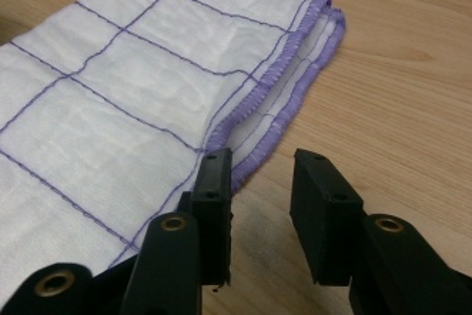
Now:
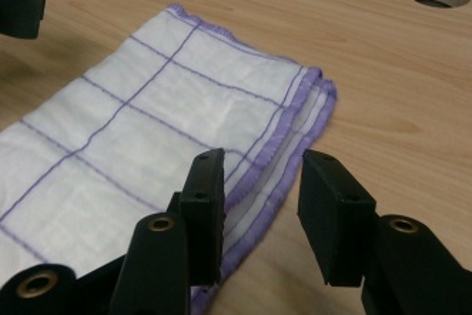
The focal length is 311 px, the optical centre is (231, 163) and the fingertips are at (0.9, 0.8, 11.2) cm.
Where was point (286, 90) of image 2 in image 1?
[293, 16]
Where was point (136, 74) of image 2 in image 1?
[134, 2]
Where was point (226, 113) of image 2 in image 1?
[229, 39]
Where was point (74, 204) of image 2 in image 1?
[71, 124]
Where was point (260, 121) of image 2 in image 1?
[265, 45]
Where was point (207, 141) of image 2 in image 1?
[210, 67]
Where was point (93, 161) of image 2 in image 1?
[90, 83]
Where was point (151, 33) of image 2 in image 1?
out of view
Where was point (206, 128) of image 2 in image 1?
[208, 54]
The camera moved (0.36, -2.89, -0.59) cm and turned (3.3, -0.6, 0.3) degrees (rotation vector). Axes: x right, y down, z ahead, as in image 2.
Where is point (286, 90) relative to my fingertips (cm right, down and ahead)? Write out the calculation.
Match in image 1: (293, 16)
Lens distortion: small
Without the rotation = (293, 16) rotated by (-3.3, 0.6, -0.3) degrees = (294, 37)
Parallax in y = 37 - 90 = -53 px
Pixels from centre = 37 - 163 = -126 px
Depth = (focal length * move down - pixels from centre * move ahead) / parallax = (311 * (-2.89) - (-126) * (-0.59)) / (-53) = (-898.79 - 74.34) / (-53) = -973.13 / (-53) = 18.4 cm
Right of the camera = (x - centre x) * depth / focal length = (286 - 231) * 18.4 / 311 = 3.3 cm
Down from the camera = (y - centre y) * depth / focal length = (90 - 163) * 18.4 / 311 = -4.3 cm
Offset = (right, down, depth) - fingertips = (3.3, -4.3, 18.4) - (0.9, 0.8, 11.2) = (2.4, -5.1, 7.2) cm
Is that point where the fingertips would close? no
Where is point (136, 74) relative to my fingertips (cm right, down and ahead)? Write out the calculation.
Match in image 1: (134, 2)
Lens distortion: small
Without the rotation = (134, 2) rotated by (-3.3, 0.6, -0.3) degrees = (139, 25)
Parallax in y = 25 - 74 = -49 px
Pixels from centre = 25 - 163 = -138 px
Depth = (focal length * move down - pixels from centre * move ahead) / parallax = (311 * (-2.89) - (-138) * (-0.59)) / (-49) = (-898.79 - 81.42) / (-49) = -980.21 / (-49) = 20.0 cm
Right of the camera = (x - centre x) * depth / focal length = (136 - 231) * 20.0 / 311 = -6.1 cm
Down from the camera = (y - centre y) * depth / focal length = (74 - 163) * 20.0 / 311 = -5.7 cm
Offset = (right, down, depth) - fingertips = (-6.1, -5.7, 20.0) - (0.9, 0.8, 11.2) = (-7.0, -6.5, 8.8) cm
Is that point where the fingertips would close? no
